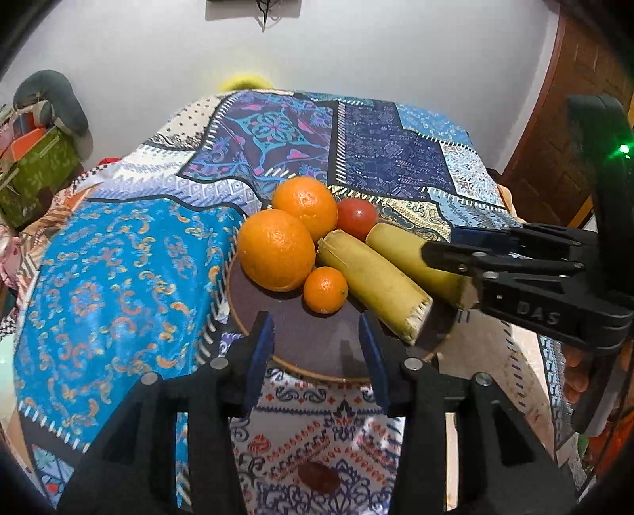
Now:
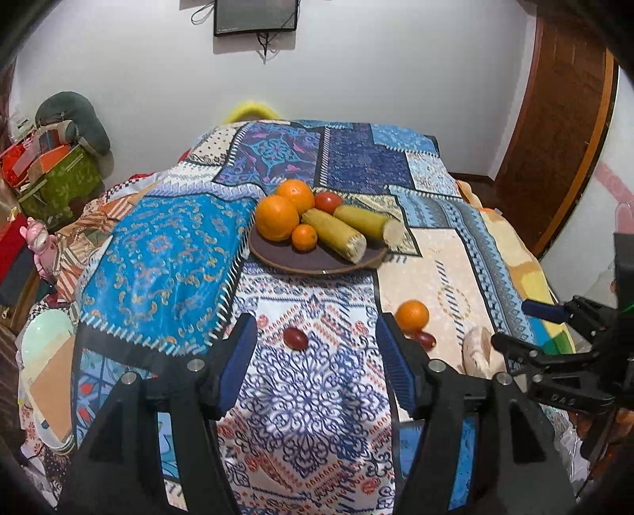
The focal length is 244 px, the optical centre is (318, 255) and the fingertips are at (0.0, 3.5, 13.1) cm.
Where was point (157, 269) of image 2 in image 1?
[86, 347]
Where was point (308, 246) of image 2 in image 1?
[333, 308]
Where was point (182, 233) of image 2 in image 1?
[118, 279]
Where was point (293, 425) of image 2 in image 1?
out of view
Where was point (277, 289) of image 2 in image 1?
[283, 393]
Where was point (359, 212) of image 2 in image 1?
[411, 244]
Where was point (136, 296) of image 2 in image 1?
[67, 389]
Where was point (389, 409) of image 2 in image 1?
out of view
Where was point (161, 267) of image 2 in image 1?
[91, 343]
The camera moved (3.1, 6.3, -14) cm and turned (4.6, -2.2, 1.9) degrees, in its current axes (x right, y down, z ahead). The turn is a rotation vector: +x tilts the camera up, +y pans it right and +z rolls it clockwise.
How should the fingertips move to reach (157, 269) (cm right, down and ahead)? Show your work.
Match in image 1: (86, 347)
Lens distortion: too large to triangulate
Depth: about 24.4 cm
Right of the camera: about -19.0 cm
Down from the camera: about 1.7 cm
Offset = (right, down, depth) - fingertips = (-19.0, 1.7, 24.4) - (0.0, 3.5, 13.1) = (-19.0, -1.8, 11.3) cm
Between the fingers? no
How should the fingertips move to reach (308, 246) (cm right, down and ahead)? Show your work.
Match in image 1: (333, 308)
Lens distortion: small
Corrected for the turn = (333, 308) rotated by (-4.6, 2.2, -1.9) degrees = (345, 328)
Shift in y = 328 - 246 = 82 px
Pixels from centre = 328 - 255 = 73 px
Depth = (focal length * move down - pixels from centre * move ahead) / shift = (244 * 6.3 - 73 * (-14)) / 82 = (1537.2 - (-1022)) / 82 = 2559.2 / 82 = 31.2 cm
Right of the camera = (x - centre x) * depth / focal length = (308 - 318) * 31.2 / 244 = -1.3 cm
Down from the camera = (y - centre y) * depth / focal length = (246 - 255) * 31.2 / 244 = -1.2 cm
Offset = (right, down, depth) - fingertips = (-1.3, -1.2, 31.2) - (0.0, 3.5, 13.1) = (-1.3, -4.7, 18.1) cm
Between the fingers? no
